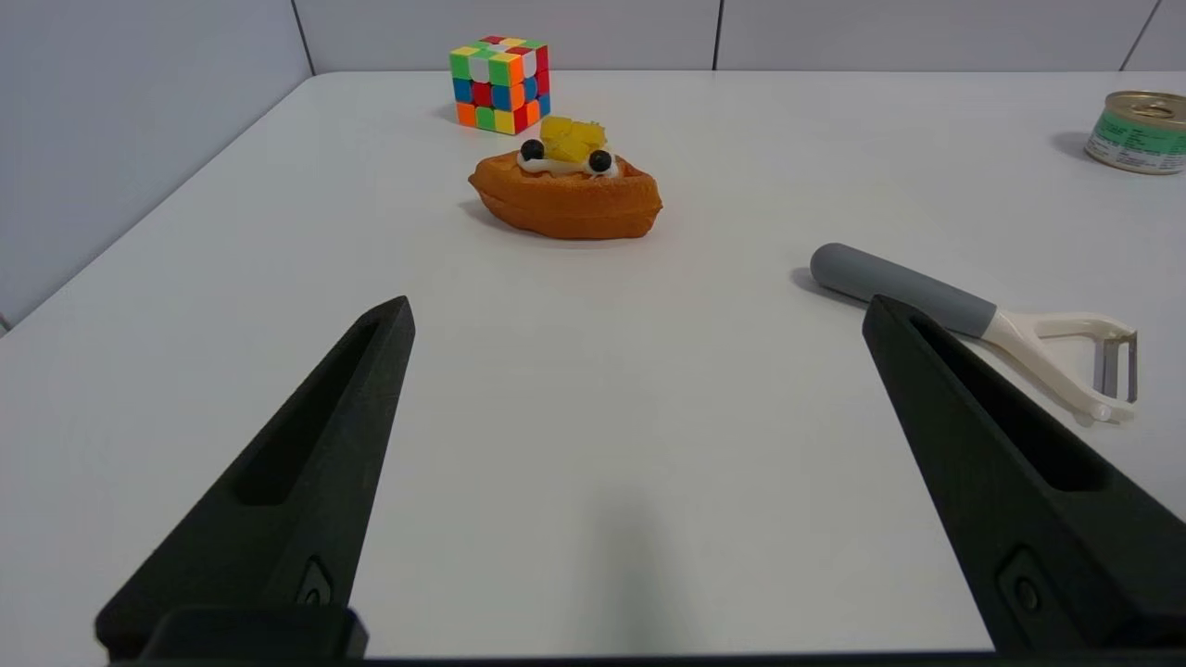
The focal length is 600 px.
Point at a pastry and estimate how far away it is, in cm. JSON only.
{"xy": [558, 188], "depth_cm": 32.7}
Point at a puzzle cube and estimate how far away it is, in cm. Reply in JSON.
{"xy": [500, 63], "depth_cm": 43.7}
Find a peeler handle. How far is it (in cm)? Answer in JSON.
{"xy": [850, 271], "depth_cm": 29.6}
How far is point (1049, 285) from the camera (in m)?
0.32
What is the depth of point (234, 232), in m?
0.36
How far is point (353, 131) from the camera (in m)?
0.48
